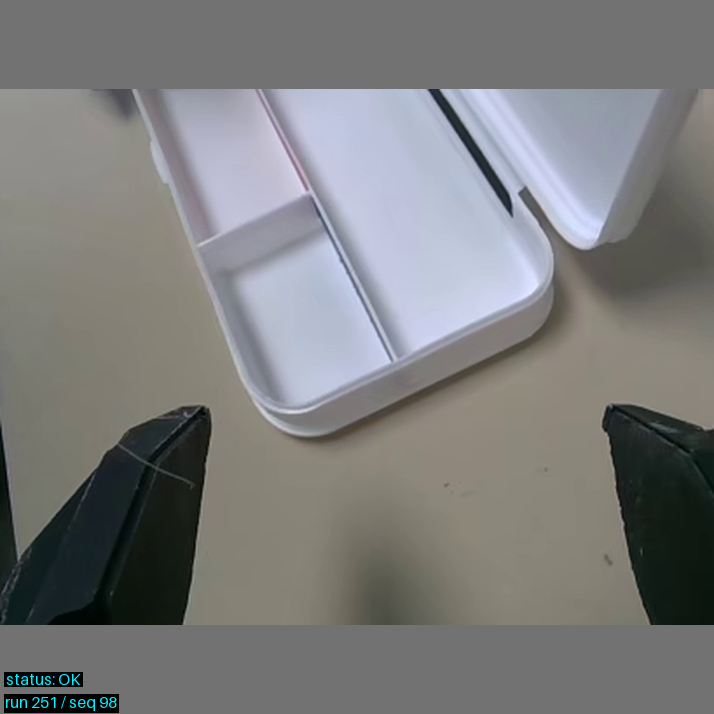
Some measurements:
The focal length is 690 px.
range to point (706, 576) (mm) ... 86
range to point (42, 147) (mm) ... 250
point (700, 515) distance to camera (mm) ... 88
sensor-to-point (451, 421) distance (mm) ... 173
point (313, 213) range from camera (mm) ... 204
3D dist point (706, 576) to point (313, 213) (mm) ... 149
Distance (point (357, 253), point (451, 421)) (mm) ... 56
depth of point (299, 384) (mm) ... 182
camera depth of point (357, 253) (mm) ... 196
